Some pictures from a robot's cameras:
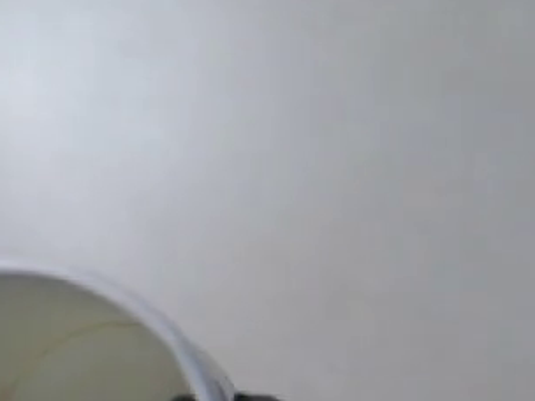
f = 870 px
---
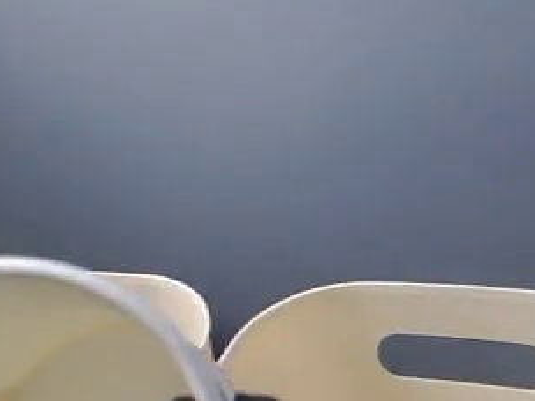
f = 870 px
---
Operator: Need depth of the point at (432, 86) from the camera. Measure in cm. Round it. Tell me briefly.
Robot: About 73cm from the camera.
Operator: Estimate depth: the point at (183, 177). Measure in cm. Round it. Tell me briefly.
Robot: Looks like 89cm.
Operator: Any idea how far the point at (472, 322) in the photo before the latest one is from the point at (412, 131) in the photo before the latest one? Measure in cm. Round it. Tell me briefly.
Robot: Just about 5cm.
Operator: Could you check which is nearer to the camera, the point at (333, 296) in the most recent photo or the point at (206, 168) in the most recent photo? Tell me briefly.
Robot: Should be the point at (333, 296) in the most recent photo.
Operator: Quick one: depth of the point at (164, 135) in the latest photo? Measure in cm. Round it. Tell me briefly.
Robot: Looks like 87cm.
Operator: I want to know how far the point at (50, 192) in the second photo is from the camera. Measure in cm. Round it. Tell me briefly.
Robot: Roughly 98cm.
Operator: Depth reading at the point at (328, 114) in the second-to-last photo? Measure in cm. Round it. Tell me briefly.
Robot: Somewhere near 23cm.
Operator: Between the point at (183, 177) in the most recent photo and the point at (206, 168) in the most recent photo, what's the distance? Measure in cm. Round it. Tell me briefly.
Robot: About 3cm.
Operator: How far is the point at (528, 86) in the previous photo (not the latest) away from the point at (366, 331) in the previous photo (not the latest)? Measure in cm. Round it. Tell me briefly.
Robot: My estimate is 7cm.
